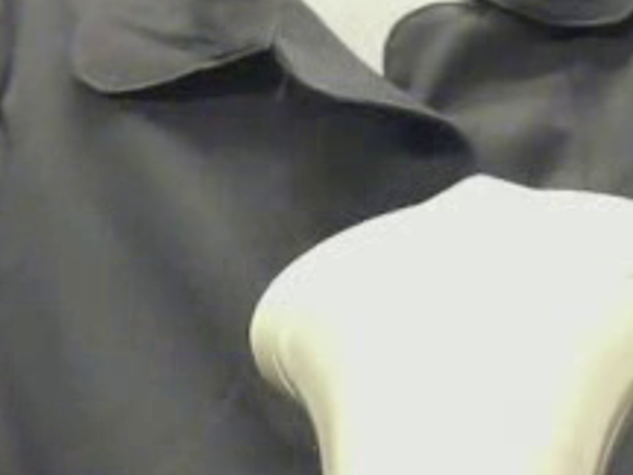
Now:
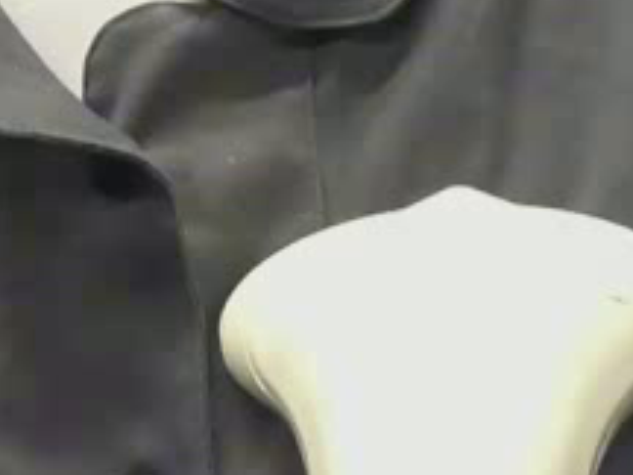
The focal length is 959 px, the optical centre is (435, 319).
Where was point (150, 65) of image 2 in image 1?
[441, 52]
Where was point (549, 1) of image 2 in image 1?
out of view
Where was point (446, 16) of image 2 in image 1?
out of view
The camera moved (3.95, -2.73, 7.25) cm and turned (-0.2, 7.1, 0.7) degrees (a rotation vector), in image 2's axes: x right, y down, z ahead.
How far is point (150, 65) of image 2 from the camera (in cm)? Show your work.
In image 1: (441, 52)
Lens distortion: too large to triangulate
Depth by eye ≈ 25.4 cm
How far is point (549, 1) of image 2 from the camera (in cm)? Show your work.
In image 1: out of view, so can't triangulate
Depth by eye ≈ 26.3 cm
